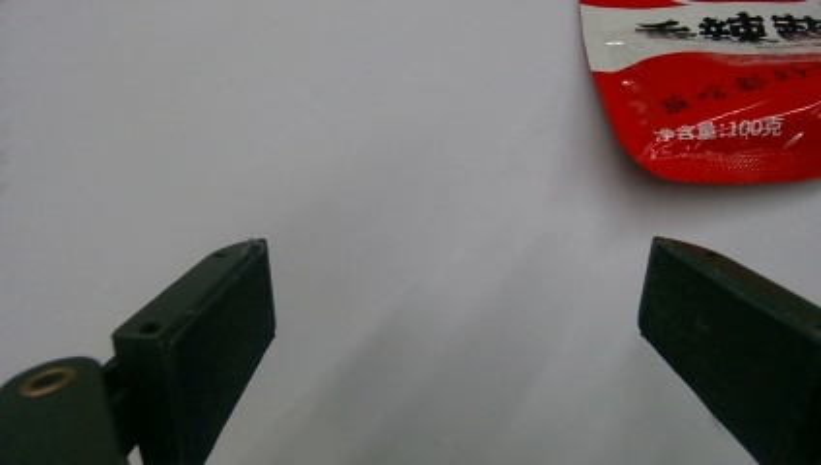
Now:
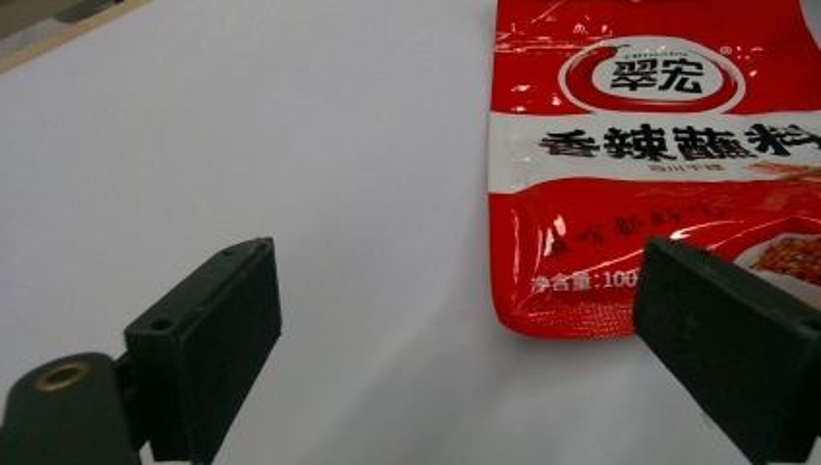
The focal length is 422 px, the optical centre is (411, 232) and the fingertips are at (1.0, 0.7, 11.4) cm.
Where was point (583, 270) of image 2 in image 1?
[708, 121]
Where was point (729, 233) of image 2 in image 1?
out of view
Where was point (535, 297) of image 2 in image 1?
[661, 145]
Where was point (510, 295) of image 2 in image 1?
[637, 145]
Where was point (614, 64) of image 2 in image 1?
out of view
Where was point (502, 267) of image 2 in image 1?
[624, 124]
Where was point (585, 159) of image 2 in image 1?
[684, 42]
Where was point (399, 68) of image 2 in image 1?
out of view
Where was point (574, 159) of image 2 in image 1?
[672, 42]
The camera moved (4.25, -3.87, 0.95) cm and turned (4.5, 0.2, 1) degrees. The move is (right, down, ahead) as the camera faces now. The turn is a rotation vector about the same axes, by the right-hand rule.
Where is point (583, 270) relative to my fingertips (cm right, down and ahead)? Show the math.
In image 1: (708, 121)
Lens distortion: small
With the camera's turn undone = (708, 121) rotated by (-4.5, -0.2, -1) degrees = (699, 151)
Disparity in y = 151 - 270 = -119 px
Pixels from centre = 151 - 232 = -81 px
Depth = (focal length * move down - pixels from centre * move ahead) / disparity = (422 * (-3.87) - (-81) * 0.95) / (-119) = (-1633.14 - (-76.95)) / (-119) = -1556.19 / (-119) = 13.1 cm
Right of the camera = (x - centre x) * depth / focal length = (583 - 411) * 13.1 / 422 = 5.3 cm
Down from the camera = (y - centre y) * depth / focal length = (270 - 232) * 13.1 / 422 = 1.2 cm
From the fingertips = (right, down, depth) - fingertips = (5.3, 1.2, 13.1) - (1.0, 0.7, 11.4) = (4.3, 0.5, 1.7) cm
Between the fingers? maybe
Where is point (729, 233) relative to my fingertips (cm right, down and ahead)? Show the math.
In image 1: out of view, so can't triangulate
Depth: about 12.6 cm
Right of the camera = (x - centre x) * depth / focal length = (729 - 411) * 12.6 / 422 = 9.5 cm
Down from the camera = (y - centre y) * depth / focal length = (233 - 232) * 12.6 / 422 = 0.0 cm
From the fingertips = (right, down, depth) - fingertips = (9.5, 0.0, 12.6) - (1.0, 0.7, 11.4) = (8.5, -0.7, 1.2) cm
Between the fingers? no
